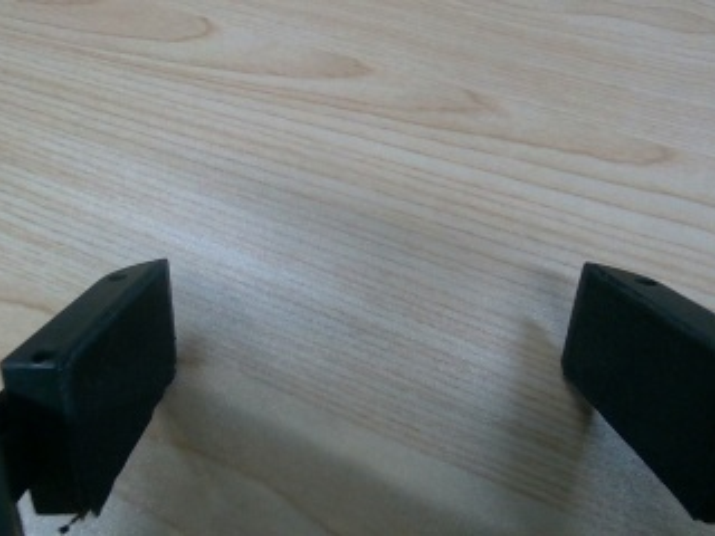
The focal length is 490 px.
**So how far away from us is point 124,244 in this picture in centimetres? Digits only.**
11.0

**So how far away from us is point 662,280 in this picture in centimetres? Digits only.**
11.4

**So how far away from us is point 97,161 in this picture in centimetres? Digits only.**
12.0

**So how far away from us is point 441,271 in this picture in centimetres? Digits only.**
11.2

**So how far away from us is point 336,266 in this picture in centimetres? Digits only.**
11.1

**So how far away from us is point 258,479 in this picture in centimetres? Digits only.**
8.9

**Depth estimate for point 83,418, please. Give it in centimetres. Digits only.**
5.9

